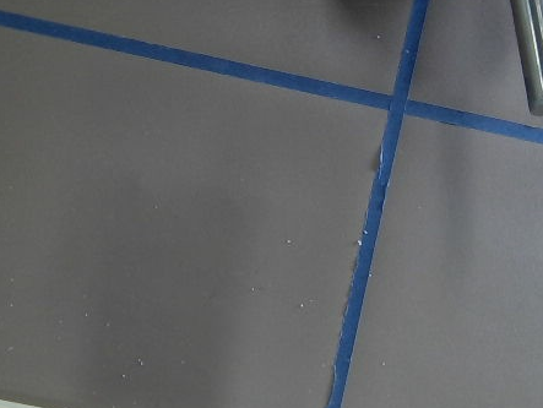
Q: Please report the distance between the lens and the point at (526, 3).
A: About 0.278 m.
Q: From where this photo was taken, how far away is the point at (434, 137)?
A: About 0.378 m.
Q: Give me the direct distance from the point at (199, 119) to the point at (10, 260).
A: About 0.156 m.
Q: Depth reading at the point at (199, 119)?
A: About 0.383 m.
